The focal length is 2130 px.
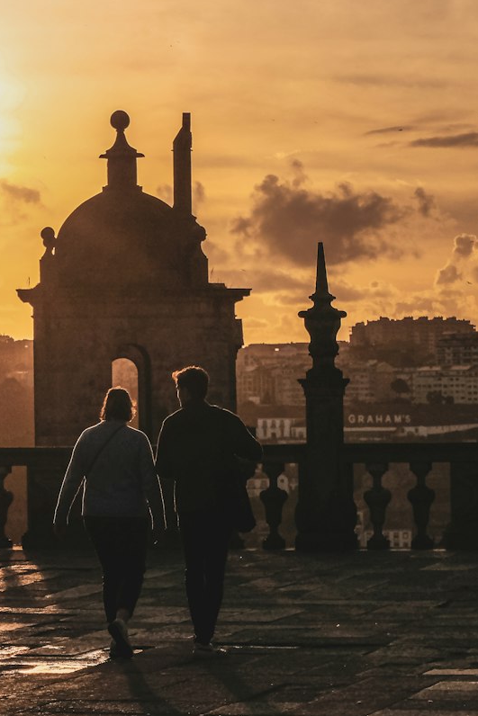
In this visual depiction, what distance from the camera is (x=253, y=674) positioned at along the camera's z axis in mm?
10596

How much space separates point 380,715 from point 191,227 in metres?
20.6

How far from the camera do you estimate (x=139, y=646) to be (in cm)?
1182

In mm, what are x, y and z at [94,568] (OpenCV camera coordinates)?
(-1129, 1648, 16682)

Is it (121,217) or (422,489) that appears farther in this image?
(121,217)

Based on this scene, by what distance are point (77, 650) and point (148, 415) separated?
700 inches

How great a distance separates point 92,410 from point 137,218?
110 inches

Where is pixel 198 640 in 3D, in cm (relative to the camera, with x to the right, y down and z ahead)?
(-22, 150, 1132)

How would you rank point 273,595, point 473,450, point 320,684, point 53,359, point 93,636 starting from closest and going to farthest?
point 320,684, point 93,636, point 273,595, point 473,450, point 53,359

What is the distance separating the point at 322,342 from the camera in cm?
1941

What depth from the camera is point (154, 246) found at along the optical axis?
29.1 meters

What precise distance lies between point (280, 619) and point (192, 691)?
3.02 meters

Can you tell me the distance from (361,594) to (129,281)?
14.6 m

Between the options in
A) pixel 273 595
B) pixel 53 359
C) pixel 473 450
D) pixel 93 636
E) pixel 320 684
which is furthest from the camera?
pixel 53 359

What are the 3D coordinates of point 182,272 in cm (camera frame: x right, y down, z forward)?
(-77, -116, 2893)

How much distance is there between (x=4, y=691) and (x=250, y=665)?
1438mm

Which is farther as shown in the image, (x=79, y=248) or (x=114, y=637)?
(x=79, y=248)

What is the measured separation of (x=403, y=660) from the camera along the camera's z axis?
11.0m

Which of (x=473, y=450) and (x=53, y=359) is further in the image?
(x=53, y=359)

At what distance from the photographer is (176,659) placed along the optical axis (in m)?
11.2

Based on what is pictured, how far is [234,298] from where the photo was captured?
2913cm

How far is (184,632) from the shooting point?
12404 millimetres

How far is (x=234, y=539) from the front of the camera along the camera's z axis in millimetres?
19259
